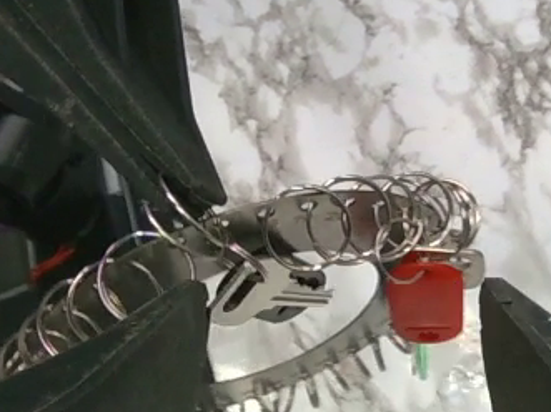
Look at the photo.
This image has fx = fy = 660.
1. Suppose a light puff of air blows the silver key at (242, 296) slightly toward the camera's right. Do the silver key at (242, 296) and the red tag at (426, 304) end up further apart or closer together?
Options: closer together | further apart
closer together
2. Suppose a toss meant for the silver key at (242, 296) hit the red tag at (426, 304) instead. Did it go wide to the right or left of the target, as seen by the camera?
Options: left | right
right
